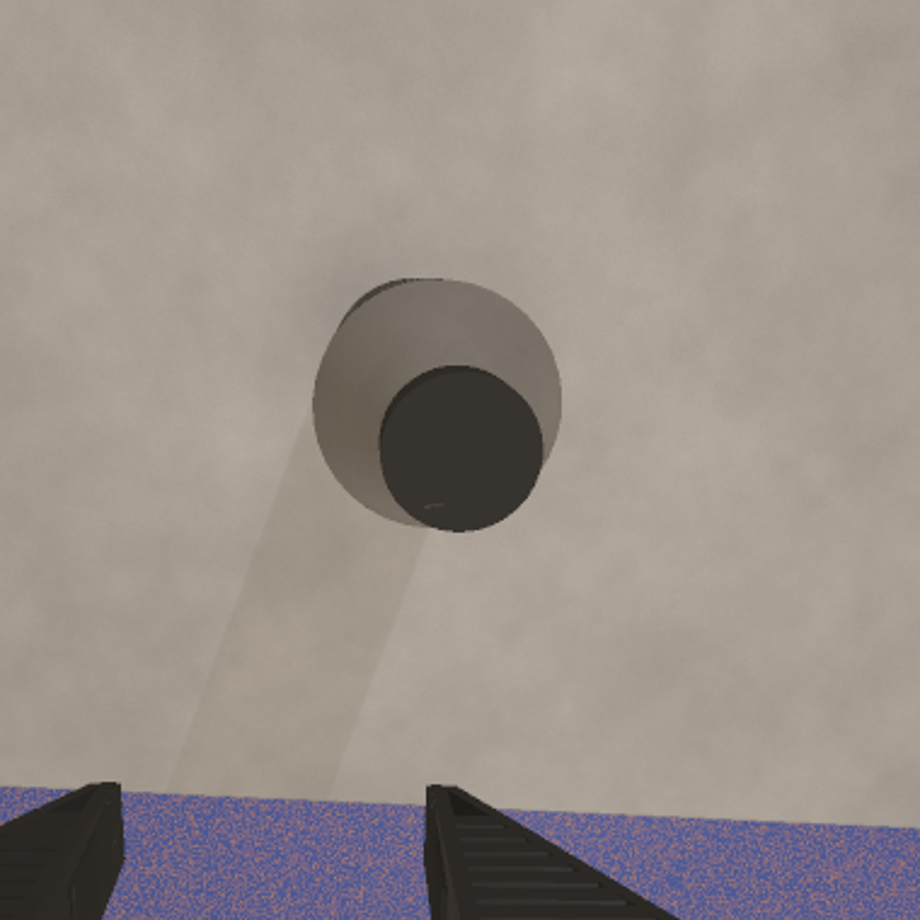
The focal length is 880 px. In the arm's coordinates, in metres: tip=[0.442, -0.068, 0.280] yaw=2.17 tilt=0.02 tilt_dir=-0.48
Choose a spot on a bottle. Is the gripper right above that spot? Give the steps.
Bottle: at (449, 417)
Where the gripper would land: (333, 465)
Offset right in the picture ≈ 0.027 m
Offset up in the picture ≈ 0.049 m
Picture right, in the arm's axes = (cos(yaw), sin(yaw)) = (cos(2.17), sin(2.17)) = (-0.564, 0.826)
Picture up, in the arm's axes = (-sin(yaw), cos(yaw)) = (-0.826, -0.564)
Move = offset right × picture right + offset up × picture up = 0.027 × (-0.564, 0.826) + 0.049 × (-0.826, -0.564) = (-0.056, -0.005) m
Goal = tip + move = (0.442, -0.068) + (-0.056, -0.005) = (0.386, -0.073) m
Distance to move = √((-0.056)² + (-0.005)²) = 0.056 m
Lined up (within 0.02 m)? 0.056 ≥ 0.02, so no
